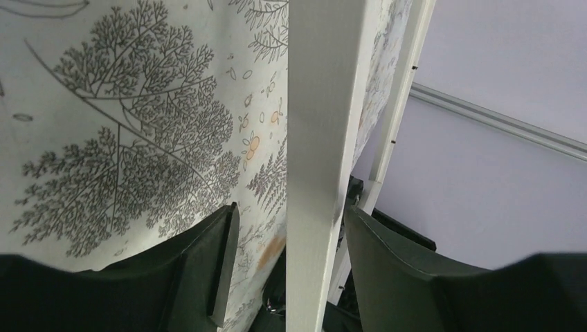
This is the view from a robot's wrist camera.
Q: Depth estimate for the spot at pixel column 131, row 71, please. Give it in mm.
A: Estimated at 93 mm.
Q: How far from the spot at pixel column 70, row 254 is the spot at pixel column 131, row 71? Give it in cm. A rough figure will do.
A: Just about 7 cm.
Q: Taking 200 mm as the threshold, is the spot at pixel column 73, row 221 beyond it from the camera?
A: no
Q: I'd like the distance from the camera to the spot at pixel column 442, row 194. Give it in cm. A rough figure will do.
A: That's 73 cm.
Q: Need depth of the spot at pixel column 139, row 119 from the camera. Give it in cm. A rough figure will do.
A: It's 10 cm away.
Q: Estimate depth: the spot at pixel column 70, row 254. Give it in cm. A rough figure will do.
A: It's roughly 10 cm from the lens.
